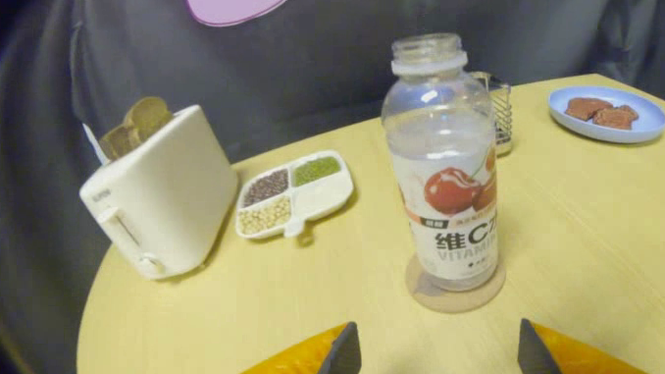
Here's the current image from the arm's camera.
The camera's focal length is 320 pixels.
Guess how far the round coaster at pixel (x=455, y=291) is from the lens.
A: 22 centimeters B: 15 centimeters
A
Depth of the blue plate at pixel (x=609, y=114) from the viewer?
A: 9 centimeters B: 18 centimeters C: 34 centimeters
C
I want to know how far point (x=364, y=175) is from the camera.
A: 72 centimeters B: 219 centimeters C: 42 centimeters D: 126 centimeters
C
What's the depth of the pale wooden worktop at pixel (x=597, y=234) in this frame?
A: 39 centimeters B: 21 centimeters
B
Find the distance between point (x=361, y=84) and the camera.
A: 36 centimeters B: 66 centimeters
B
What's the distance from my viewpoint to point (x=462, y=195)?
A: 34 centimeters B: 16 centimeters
B
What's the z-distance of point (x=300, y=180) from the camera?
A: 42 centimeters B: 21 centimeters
A
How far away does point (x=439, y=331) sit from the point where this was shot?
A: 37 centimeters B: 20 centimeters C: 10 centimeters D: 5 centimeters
B
